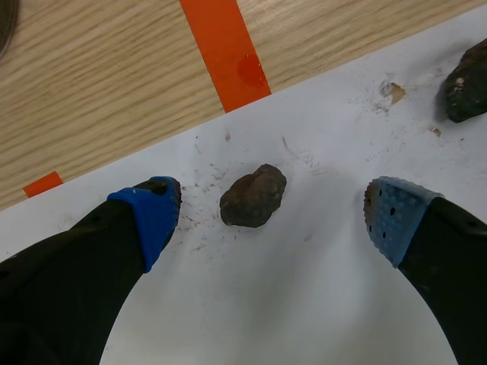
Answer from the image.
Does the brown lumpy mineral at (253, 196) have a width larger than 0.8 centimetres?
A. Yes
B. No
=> A
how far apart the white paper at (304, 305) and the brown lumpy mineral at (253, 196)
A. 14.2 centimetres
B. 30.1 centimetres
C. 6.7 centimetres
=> C
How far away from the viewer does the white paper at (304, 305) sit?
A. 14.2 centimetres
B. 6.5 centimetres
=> A
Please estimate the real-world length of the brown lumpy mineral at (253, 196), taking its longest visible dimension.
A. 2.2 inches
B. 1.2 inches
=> B
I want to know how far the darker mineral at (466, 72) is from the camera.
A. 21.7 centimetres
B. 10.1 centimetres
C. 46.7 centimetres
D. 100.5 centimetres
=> B
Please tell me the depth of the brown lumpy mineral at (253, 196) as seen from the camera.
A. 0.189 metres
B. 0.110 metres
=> B
